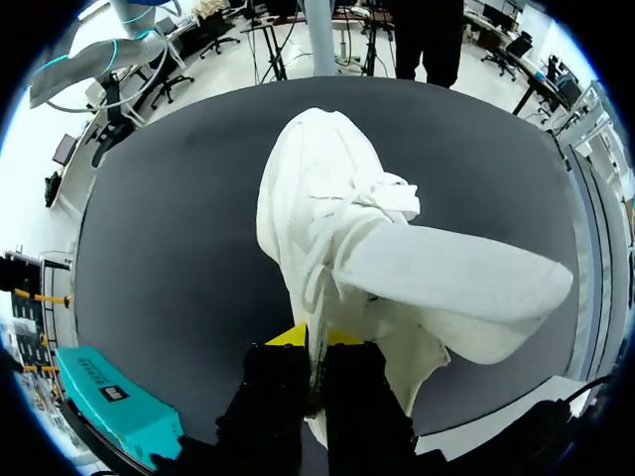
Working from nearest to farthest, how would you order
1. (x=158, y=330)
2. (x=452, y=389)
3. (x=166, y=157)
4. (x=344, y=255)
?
(x=344, y=255)
(x=452, y=389)
(x=158, y=330)
(x=166, y=157)

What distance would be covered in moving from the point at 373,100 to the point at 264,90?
0.768ft

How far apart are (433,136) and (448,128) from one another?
5.4 cm

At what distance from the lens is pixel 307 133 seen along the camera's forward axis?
12.3 cm

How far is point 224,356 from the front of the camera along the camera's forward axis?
0.799 feet

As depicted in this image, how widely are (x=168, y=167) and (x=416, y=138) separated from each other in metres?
0.482

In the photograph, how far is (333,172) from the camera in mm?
111

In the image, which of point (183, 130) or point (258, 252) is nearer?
point (258, 252)

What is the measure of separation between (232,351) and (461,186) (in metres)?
0.415

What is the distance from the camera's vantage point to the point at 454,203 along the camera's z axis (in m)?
0.255

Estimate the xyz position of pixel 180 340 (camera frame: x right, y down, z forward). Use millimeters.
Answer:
(-215, 155, 255)

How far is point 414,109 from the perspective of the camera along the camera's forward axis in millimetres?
304

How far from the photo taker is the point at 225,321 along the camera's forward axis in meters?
0.255

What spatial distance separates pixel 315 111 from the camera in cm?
12.8

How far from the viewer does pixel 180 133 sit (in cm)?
36.7

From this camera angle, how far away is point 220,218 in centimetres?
29.2

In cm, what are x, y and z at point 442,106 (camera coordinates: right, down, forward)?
(25.9, -28.0, 30.3)

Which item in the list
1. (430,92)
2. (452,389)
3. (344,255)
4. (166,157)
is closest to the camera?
(344,255)

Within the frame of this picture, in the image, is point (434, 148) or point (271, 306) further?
point (434, 148)

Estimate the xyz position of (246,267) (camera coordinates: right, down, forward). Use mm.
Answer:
(-92, 32, 269)

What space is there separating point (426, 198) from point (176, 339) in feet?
1.438

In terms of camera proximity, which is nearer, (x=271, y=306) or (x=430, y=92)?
(x=271, y=306)

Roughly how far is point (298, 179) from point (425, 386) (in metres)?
0.288
